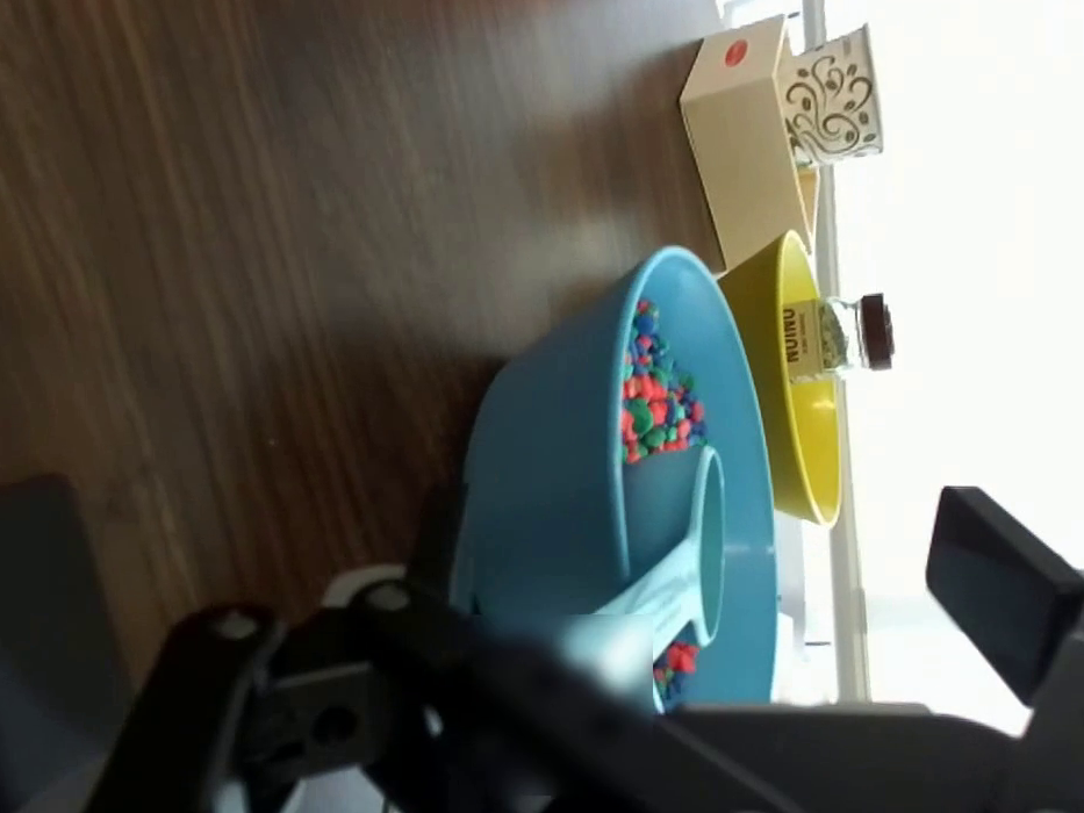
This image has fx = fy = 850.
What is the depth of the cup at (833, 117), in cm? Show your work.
Physical size ≈ 7.3 cm
Endpoints: (821, 45), (841, 159)
Apparent size = √((841 - 821)² + (159 - 45)²) = 116 px
Distance = focal length · physical size / apparent size = 850 · 7.3 / 116 = 53.5 cm
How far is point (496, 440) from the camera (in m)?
0.250
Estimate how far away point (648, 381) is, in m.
0.285
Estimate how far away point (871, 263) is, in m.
1.148
